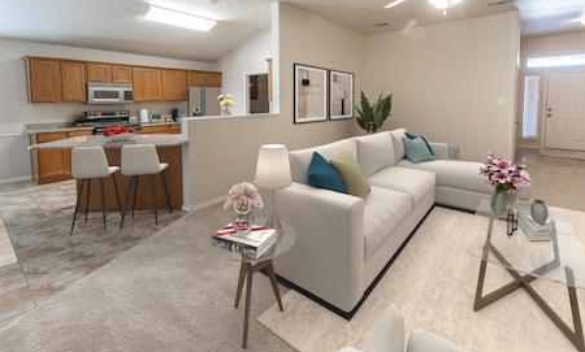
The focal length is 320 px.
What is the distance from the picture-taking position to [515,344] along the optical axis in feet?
5.43

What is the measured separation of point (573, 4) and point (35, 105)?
8.84m

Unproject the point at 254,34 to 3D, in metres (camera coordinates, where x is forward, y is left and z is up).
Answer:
(6.56, 0.75, 2.99)

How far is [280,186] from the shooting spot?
6.77ft

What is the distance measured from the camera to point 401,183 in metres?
3.09

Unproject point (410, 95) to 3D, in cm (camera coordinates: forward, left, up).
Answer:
(585, -235, 159)

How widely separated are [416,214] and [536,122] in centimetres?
656

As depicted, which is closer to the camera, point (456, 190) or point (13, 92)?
point (456, 190)

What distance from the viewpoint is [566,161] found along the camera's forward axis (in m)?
5.99

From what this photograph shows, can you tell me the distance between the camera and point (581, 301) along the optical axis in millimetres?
1929

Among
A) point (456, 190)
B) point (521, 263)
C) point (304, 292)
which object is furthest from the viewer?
point (456, 190)

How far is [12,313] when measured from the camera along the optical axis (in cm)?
233

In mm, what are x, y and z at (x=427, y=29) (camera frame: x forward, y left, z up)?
(5426, -2539, 2749)

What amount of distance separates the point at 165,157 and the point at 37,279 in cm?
188

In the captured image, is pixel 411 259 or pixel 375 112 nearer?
pixel 411 259

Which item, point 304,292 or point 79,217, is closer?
point 304,292

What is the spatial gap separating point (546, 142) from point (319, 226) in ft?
25.9

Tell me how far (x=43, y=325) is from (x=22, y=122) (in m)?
4.98

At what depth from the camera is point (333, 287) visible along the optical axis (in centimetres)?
202

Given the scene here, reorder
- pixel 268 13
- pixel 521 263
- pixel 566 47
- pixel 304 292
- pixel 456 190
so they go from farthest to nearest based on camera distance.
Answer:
1. pixel 566 47
2. pixel 268 13
3. pixel 456 190
4. pixel 304 292
5. pixel 521 263

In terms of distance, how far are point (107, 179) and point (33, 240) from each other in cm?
101

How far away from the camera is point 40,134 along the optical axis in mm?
5641

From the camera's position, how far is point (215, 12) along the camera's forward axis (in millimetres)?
5118
